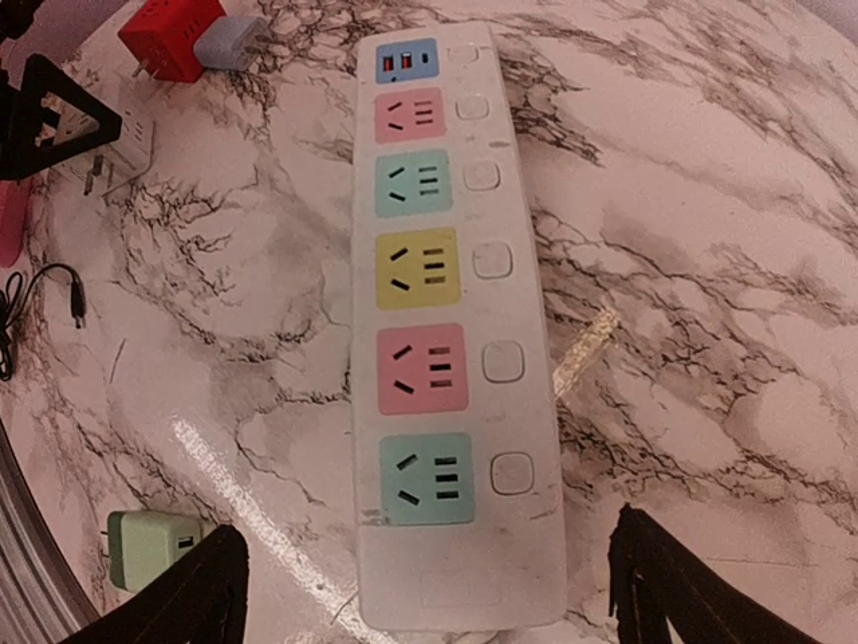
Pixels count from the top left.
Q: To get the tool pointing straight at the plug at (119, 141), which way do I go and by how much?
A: Approximately 19.1 centimeters left and 8.5 centimeters up.
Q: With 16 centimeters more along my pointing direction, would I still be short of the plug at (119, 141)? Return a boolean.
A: True
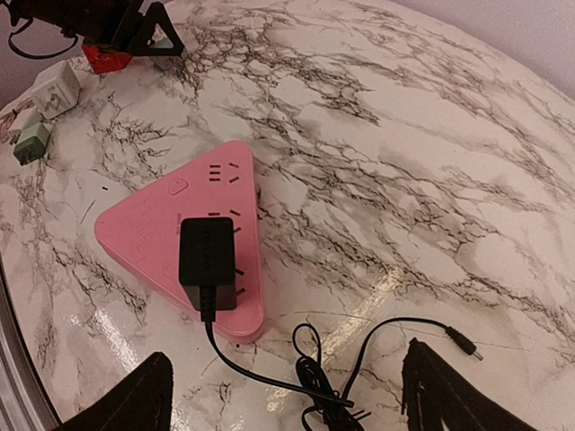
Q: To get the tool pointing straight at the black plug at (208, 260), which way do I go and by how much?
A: Approximately 3.3 centimeters left and 0.8 centimeters up.
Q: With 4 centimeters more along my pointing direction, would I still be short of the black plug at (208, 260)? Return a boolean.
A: True
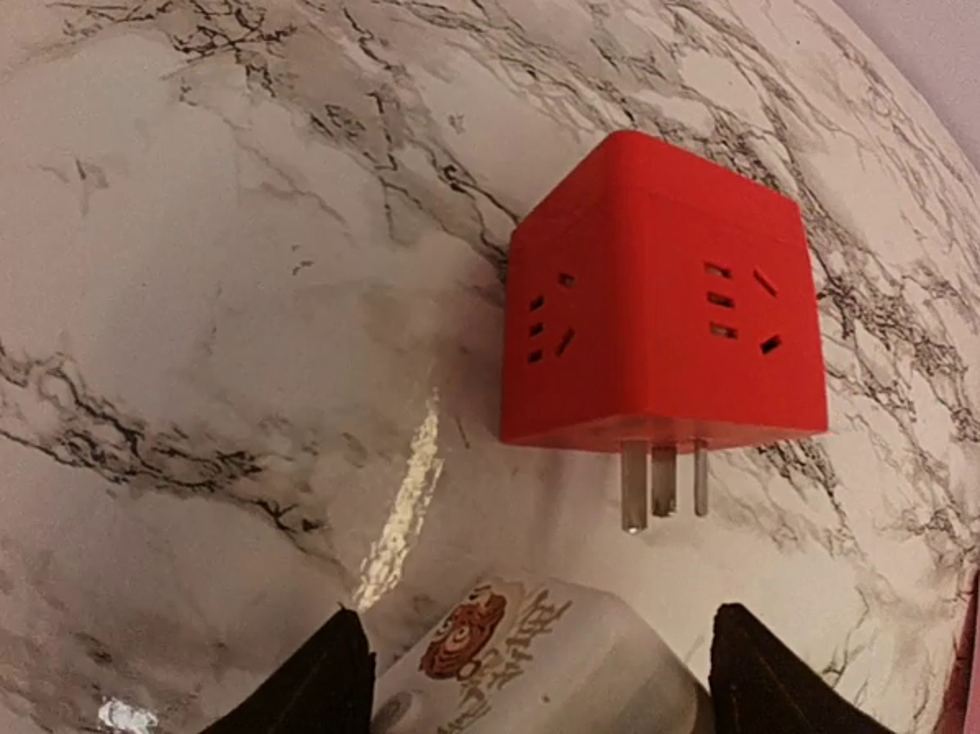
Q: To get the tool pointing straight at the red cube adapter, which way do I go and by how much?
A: Approximately 2.0 centimeters right and 5.3 centimeters up.
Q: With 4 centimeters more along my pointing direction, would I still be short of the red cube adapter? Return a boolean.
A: False
